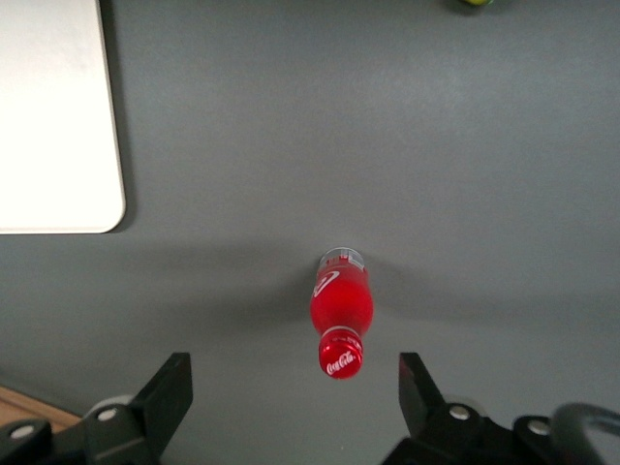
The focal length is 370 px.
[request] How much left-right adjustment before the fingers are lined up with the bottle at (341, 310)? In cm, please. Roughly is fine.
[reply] For the bottle at (341, 310): 3 centimetres right.
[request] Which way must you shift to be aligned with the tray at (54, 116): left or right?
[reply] That's left.
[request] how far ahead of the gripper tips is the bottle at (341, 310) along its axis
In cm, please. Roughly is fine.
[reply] Approximately 12 centimetres.
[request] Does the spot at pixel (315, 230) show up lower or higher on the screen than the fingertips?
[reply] In the image, the spot at pixel (315, 230) appears higher than the fingertips.
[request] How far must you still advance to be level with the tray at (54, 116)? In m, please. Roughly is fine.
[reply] Approx. 0.26 metres.
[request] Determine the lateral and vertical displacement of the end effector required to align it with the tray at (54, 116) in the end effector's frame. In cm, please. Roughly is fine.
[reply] It's 27 centimetres left and 14 centimetres up.
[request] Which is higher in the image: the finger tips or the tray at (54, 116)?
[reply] In the image, the tray at (54, 116) appears higher than the finger tips.
